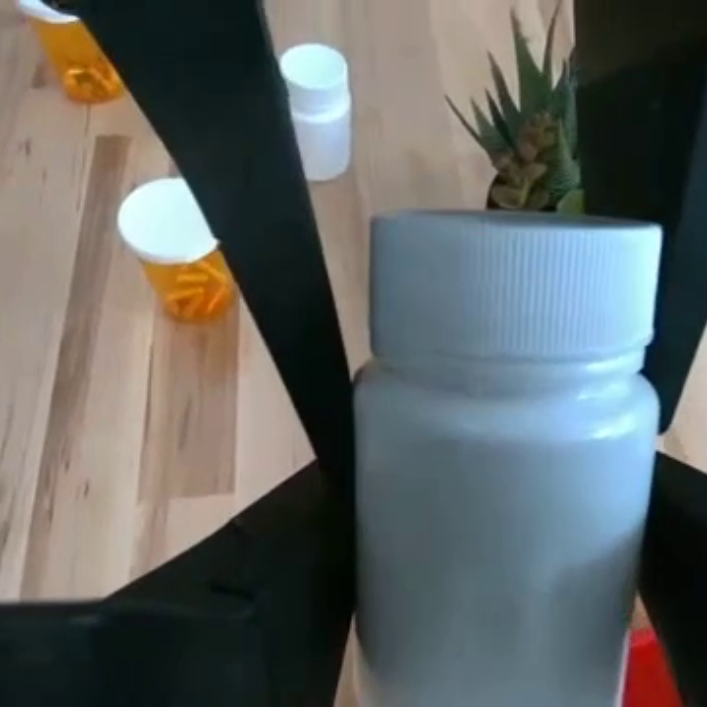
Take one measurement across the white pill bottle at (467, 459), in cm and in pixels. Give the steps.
Physical span: about 3.5 cm
Opposite edges: (358, 457), (653, 463)
Apparent span = sqrt((653 - 358)^2 + (463 - 457)^2) = 295 px
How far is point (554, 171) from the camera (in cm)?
30.3
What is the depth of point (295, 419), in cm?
31.9
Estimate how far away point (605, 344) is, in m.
0.068
